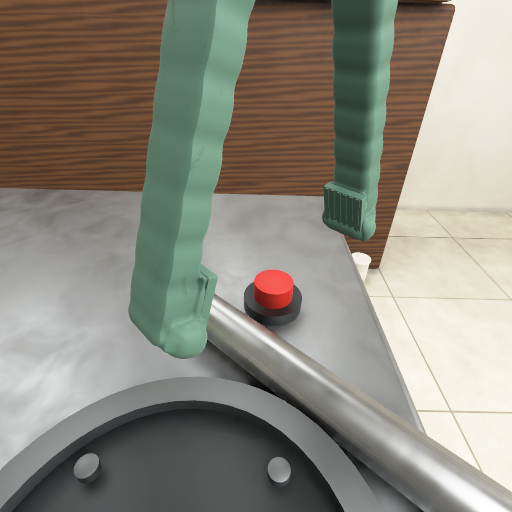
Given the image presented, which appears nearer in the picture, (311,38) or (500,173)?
(311,38)

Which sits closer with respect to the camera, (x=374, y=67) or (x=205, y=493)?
(x=374, y=67)

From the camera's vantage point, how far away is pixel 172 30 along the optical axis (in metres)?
0.110

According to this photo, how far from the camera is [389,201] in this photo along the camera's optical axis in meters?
1.577

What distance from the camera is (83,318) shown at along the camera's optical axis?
373mm

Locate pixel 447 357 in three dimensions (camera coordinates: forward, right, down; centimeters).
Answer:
(133.0, 78.4, 41.5)

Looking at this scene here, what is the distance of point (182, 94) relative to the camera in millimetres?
110

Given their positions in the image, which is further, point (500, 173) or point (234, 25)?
point (500, 173)

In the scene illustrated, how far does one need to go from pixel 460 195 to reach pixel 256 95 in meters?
1.858

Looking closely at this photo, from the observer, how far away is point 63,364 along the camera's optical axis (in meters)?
0.322

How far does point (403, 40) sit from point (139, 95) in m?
1.040

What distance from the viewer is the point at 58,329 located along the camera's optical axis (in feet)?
1.177

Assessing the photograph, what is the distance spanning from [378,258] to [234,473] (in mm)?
1687

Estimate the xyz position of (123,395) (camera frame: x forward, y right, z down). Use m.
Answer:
(0.269, -0.110, 0.115)

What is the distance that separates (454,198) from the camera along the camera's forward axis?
7.888ft

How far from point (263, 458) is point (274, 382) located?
58 mm

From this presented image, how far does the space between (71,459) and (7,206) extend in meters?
0.544

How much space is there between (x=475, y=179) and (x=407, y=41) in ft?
4.977

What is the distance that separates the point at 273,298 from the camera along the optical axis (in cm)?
36.3

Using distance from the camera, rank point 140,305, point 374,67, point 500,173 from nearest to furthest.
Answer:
point 140,305 → point 374,67 → point 500,173

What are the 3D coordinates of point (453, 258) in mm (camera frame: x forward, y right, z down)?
(1931, 1174, 15)

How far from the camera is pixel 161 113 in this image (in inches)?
4.72

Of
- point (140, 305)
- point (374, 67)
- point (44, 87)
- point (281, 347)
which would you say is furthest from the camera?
point (44, 87)
